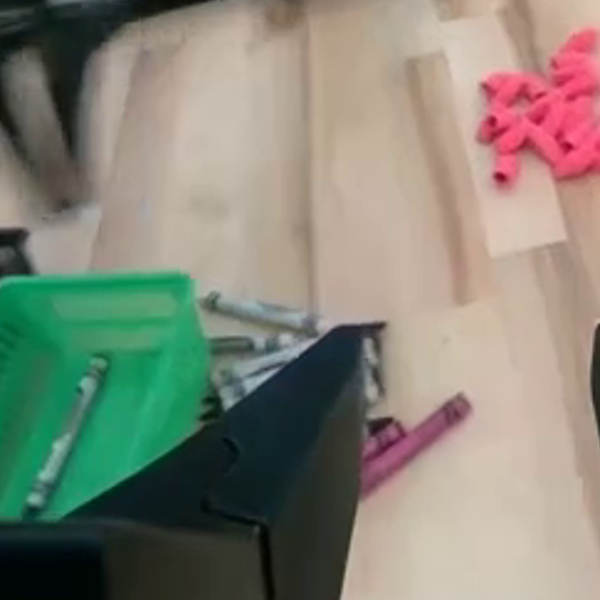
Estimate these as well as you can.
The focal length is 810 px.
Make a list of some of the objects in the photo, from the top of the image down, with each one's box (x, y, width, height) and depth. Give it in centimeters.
1. gray marker: [200, 291, 128, 45], 40.8 cm
2. gray marker: [207, 333, 97, 23], 40.4 cm
3. gray marker: [25, 356, 84, 163], 37.4 cm
4. purple marker: [360, 393, 112, 106], 34.8 cm

